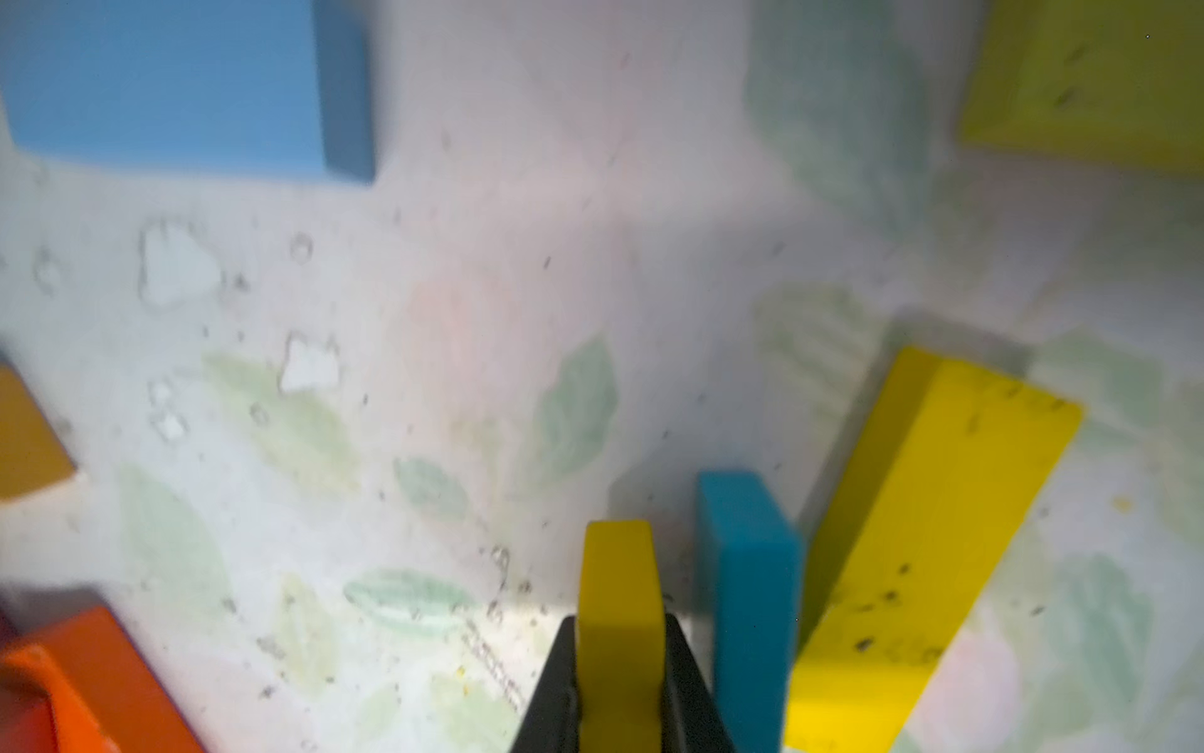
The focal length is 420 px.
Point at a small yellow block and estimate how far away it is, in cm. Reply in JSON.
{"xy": [619, 567], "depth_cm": 8.1}
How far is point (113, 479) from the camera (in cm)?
11.0
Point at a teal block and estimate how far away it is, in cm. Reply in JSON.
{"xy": [749, 586], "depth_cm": 7.4}
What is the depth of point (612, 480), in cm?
10.2
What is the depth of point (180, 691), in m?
0.13
